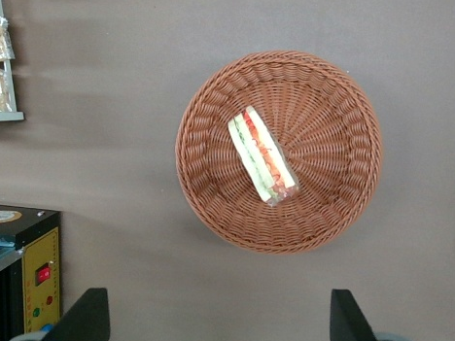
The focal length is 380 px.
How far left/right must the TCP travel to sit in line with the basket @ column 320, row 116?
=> 119 mm right.
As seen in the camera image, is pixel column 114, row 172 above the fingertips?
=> Yes.
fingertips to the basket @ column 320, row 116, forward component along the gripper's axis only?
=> 420 mm.
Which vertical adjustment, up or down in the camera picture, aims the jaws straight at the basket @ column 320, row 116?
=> Up.
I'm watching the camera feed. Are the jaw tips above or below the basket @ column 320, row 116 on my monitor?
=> Below.
